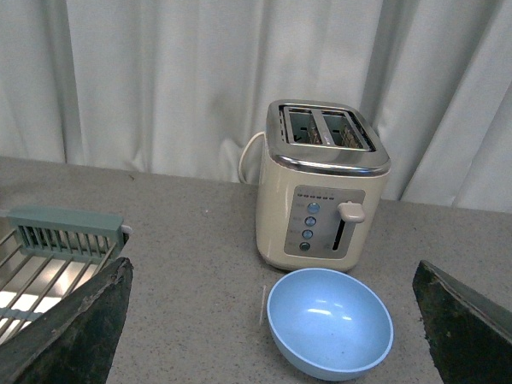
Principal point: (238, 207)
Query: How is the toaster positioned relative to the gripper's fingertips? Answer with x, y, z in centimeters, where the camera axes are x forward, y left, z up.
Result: (29.5, -8.7, 5.0)
